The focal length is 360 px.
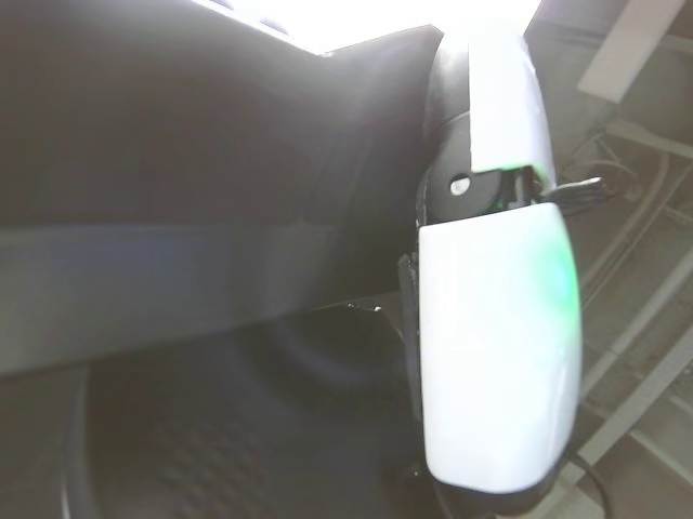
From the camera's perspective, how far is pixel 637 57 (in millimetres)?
1562

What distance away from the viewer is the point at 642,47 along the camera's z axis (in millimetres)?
1544

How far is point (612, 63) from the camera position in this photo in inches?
63.23
